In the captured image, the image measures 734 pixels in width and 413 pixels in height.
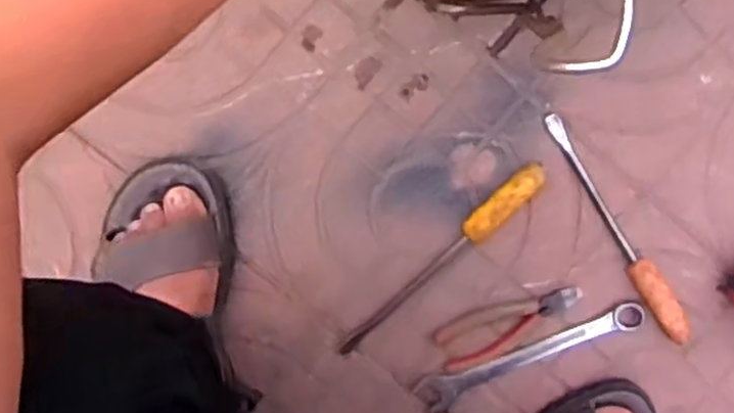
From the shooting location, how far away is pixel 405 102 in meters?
0.703

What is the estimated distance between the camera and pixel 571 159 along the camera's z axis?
2.314 ft

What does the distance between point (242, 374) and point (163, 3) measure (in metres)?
0.532

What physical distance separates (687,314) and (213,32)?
533 mm

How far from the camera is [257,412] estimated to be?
30.41 inches

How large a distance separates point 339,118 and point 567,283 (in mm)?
274

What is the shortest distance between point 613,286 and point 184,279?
15.84 inches

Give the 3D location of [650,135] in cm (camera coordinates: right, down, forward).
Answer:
(27.6, -6.9, 70.8)

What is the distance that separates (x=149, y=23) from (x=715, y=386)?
70.0cm

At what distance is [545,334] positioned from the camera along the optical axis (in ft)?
2.449

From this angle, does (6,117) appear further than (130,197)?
No

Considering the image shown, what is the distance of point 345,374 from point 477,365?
0.132 metres

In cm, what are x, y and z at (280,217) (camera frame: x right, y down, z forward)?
(-7.8, 1.0, 73.2)

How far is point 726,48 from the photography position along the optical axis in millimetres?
679

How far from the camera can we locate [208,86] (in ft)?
2.320

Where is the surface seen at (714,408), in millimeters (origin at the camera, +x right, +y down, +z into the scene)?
(366, 213, 765)

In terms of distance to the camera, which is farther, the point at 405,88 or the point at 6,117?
the point at 405,88

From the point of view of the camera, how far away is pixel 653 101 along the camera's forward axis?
700mm

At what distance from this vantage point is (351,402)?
0.770 metres

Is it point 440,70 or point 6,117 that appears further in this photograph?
point 440,70

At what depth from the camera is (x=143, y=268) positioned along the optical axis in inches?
27.66
